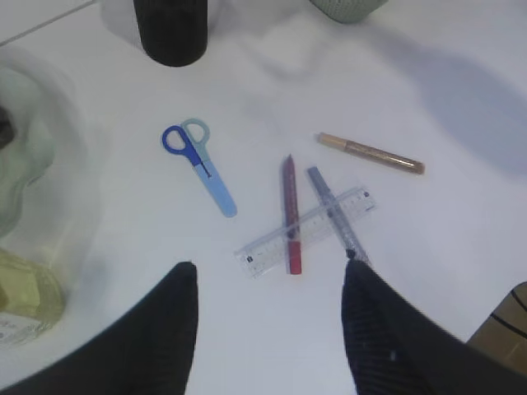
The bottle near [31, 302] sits 265 mm from the gripper's fingertips.
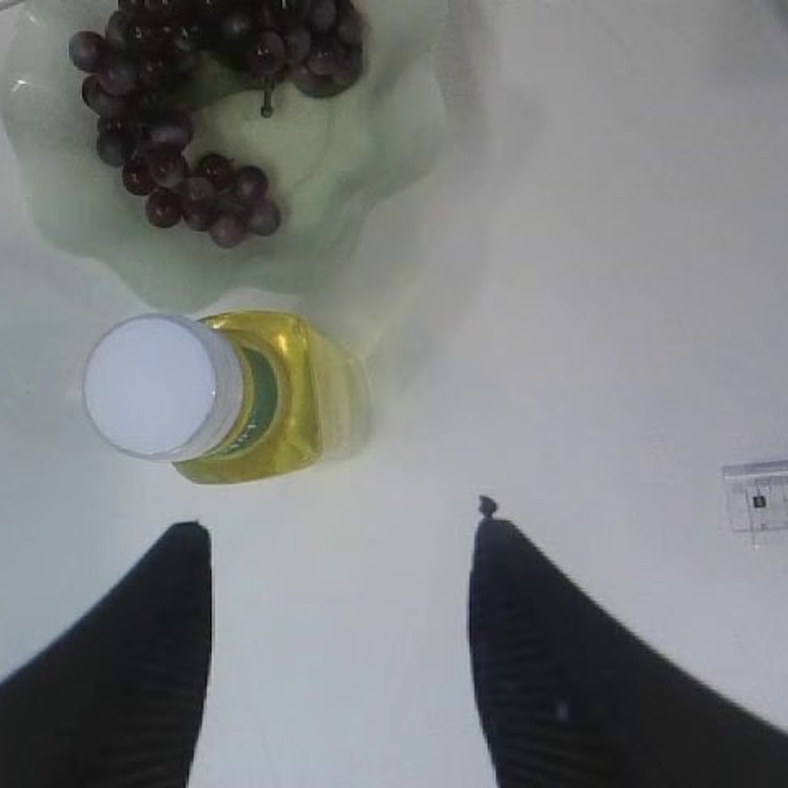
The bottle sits 112 mm from the gripper's fingertips.
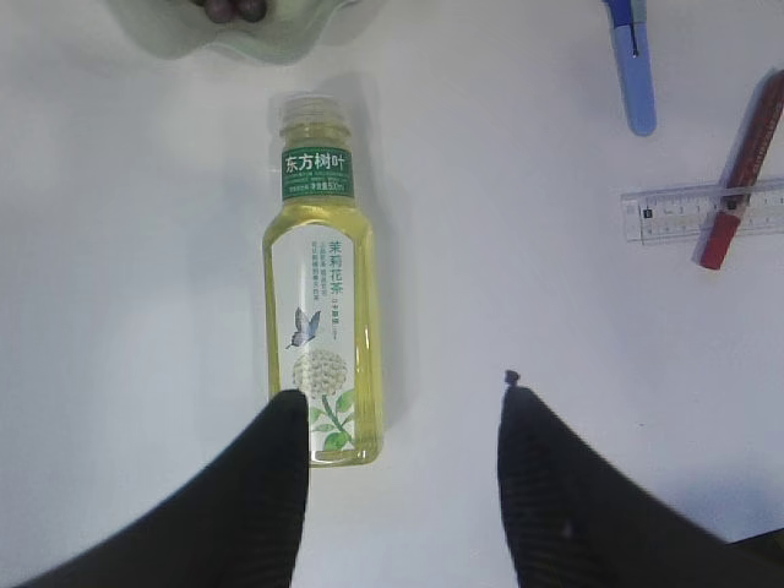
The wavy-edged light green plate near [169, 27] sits 320 mm from the gripper's fingertips.
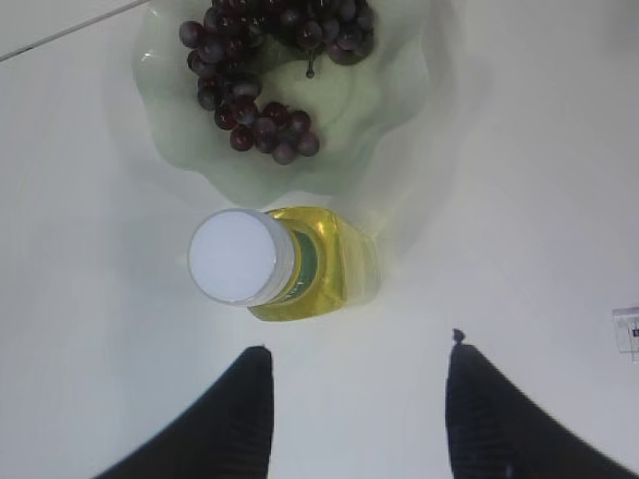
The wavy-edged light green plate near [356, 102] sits 336 mm from the gripper's fingertips.
